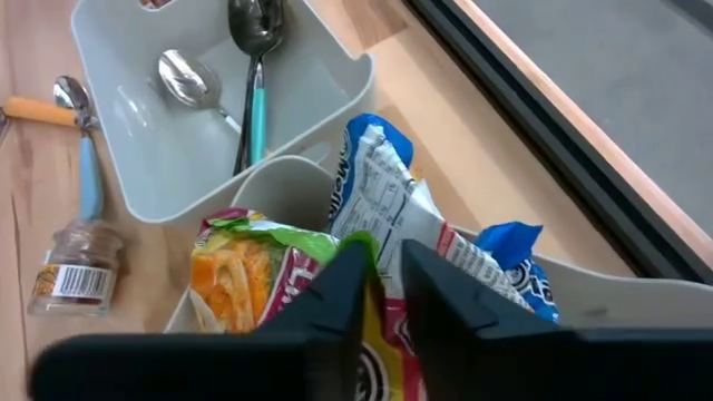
Compared with the snack packet at pixel <382, 205>, is the white bin at pixel <172, 143> farther from the camera or closer to it? Answer: farther
Which vertical image direction should the gripper follow to keep its distance from the small spice jar at pixel <75, 282>? Answer: up
The snack packet at pixel <382, 205> is where the small spice jar at pixel <75, 282> needs to go. Does it have to move closer to the camera or farther from the camera? Answer: closer
